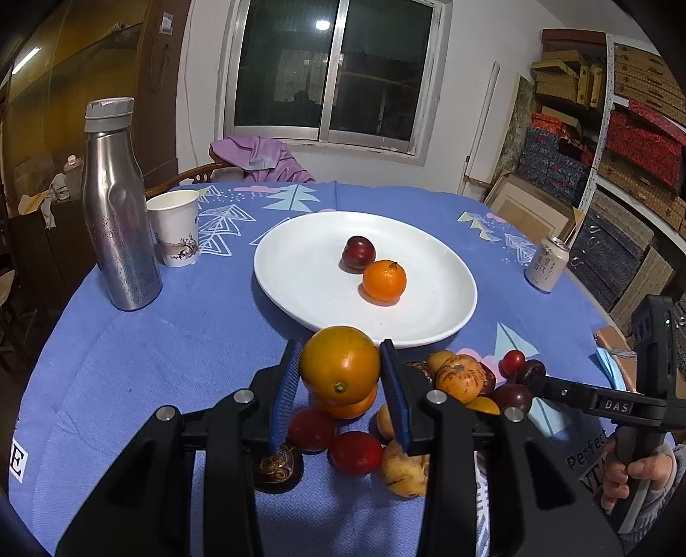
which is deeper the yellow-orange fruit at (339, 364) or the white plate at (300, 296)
The white plate is the more distant one.
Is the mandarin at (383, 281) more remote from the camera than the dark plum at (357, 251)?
No.
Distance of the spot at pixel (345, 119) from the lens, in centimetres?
Approximately 127.9 centimetres.
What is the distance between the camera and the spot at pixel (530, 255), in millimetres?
About 465 millimetres from the camera.
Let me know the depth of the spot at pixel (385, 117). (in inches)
Roughly 51.1 inches from the viewpoint.
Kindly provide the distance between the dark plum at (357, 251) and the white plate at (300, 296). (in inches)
My estimate is 3.3 inches.
